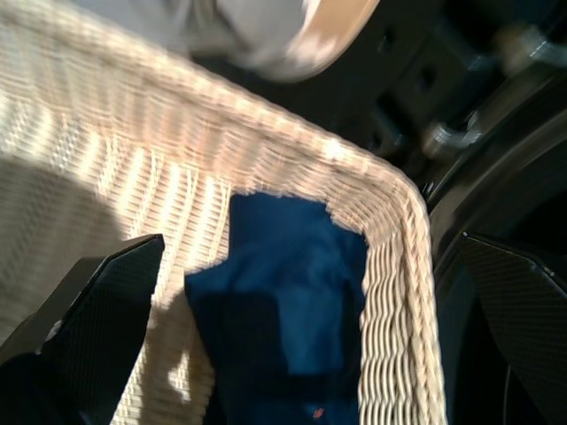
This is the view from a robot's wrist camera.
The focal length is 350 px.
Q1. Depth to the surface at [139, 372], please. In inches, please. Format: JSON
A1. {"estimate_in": 7.6}

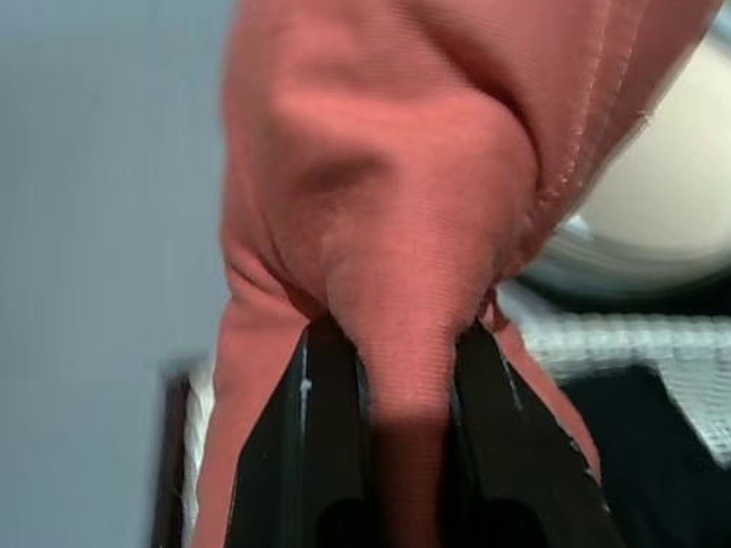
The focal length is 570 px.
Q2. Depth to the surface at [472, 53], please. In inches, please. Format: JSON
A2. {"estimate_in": 3.8}

